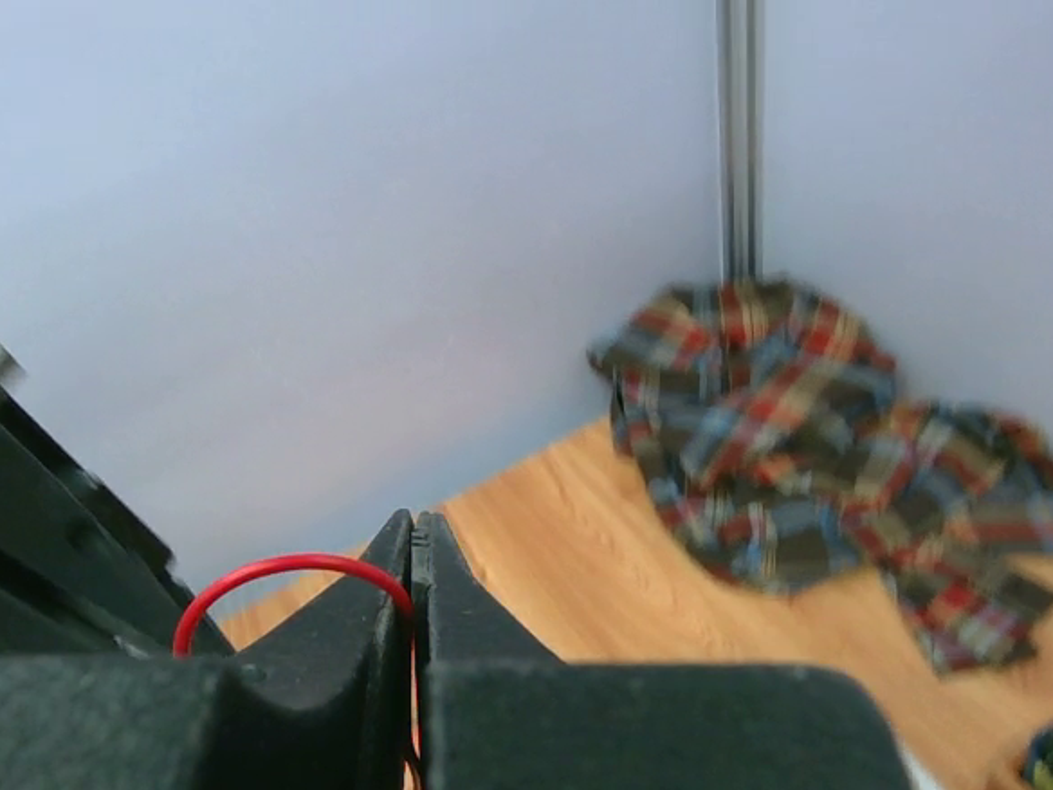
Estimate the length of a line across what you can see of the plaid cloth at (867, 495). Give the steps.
Actual size ~ 44.5 cm
Edges: (614, 337), (1046, 608)
Size in pixels = sqrt((1046 - 614)**2 + (608 - 337)**2) = 510 px
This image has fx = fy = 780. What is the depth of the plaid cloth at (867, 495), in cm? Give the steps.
Distance from the camera = focal length * actual size / size in pixels = 780 * 44.5 / 510 = 68.1 cm
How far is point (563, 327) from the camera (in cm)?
82.6
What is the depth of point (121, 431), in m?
0.682
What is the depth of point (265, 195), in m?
0.627
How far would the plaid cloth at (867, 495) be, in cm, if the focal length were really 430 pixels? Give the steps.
Distance from the camera = focal length * actual size / size in pixels = 430 * 44.5 / 510 = 37.5 cm
